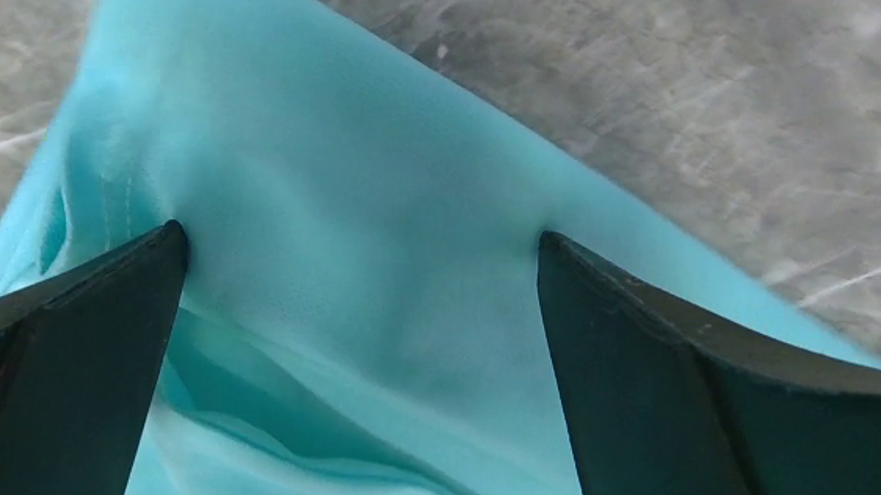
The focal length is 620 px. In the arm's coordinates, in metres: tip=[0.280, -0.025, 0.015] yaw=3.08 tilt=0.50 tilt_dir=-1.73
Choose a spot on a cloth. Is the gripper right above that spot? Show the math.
Cloth: at (359, 386)
Going straight down, the gripper lands at: (358, 228)
Offset right in the picture: about 0.000 m
Offset up in the picture: about -0.052 m
Picture right, in the arm's axes = (cos(yaw), sin(yaw)) = (cos(3.08), sin(3.08)) = (-0.998, 0.062)
Picture up, in the arm's axes = (-sin(yaw), cos(yaw)) = (-0.062, -0.998)
Move = offset right * picture right + offset up * picture up = 0.000 * (-0.998, 0.062) + (-0.052) * (-0.062, -0.998) = (0.003, 0.052) m
New position = tip + move = (0.280, -0.025) + (0.003, 0.052) = (0.283, 0.027) m
Length of the move = sqrt(0.003^2 + 0.052^2) = 0.052 m
Lined up (within 0.02 m)? 0.052 >= 0.02, so no
